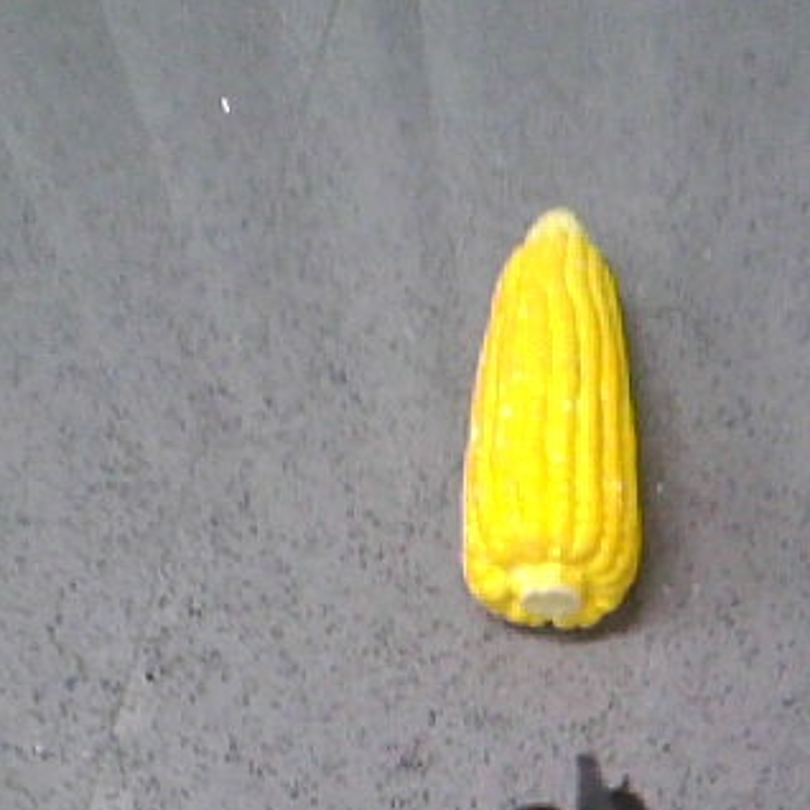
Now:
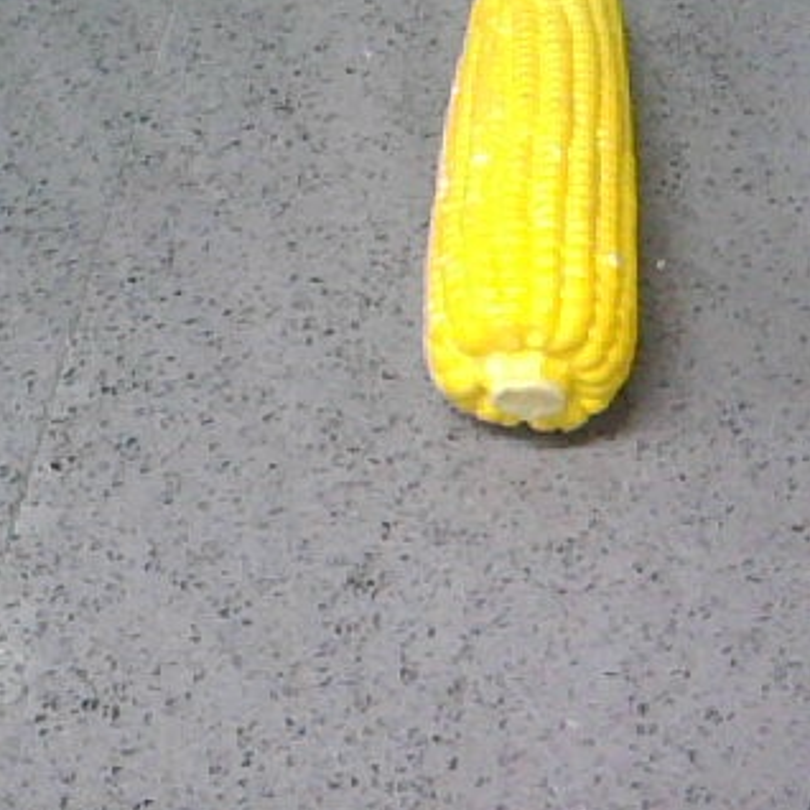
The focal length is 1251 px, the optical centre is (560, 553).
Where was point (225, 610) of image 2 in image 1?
[295, 792]
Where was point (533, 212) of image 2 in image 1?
[549, 449]
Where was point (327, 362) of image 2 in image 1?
[379, 581]
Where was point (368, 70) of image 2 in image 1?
[408, 344]
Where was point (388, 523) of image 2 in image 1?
[434, 712]
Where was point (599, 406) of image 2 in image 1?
[611, 605]
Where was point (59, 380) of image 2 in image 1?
[153, 606]
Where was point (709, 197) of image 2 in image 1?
[698, 432]
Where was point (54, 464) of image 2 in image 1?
[148, 676]
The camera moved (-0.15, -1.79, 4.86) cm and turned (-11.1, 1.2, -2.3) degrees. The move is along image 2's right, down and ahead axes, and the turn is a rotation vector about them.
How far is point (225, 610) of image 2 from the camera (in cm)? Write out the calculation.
Match in image 1: (295, 792)
Lens distortion: small
With the camera's turn undone = (295, 792) rotated by (11.1, -1.2, 2.3) degrees = (268, 536)
Disparity in y = 536 − 610 = -74 px
Pixels from centre = 536 − 553 = -17 px
Depth = (focal length × move down − pixels from centre × move ahead) ÷ disparity = (1251 × (-1.79) − (-17) × 4.86) ÷ (-74) = (-2239.29 − (-82.62)) ÷ (-74) = -2156.67 ÷ (-74) = 29.1 cm
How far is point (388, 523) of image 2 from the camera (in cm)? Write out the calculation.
Match in image 1: (434, 712)
Lens distortion: small
With the camera's turn undone = (434, 712) rotated by (11.1, -1.2, 2.3) degrees = (407, 463)
Disparity in y = 463 − 523 = -60 px
Pixels from centre = 463 − 553 = -90 px
Depth = (focal length × move down − pixels from centre × move ahead) ÷ disparity = (1251 × (-1.79) − (-90) × 4.86) ÷ (-60) = (-2239.29 − (-437.4)) ÷ (-60) = -1801.89 ÷ (-60) = 30.0 cm
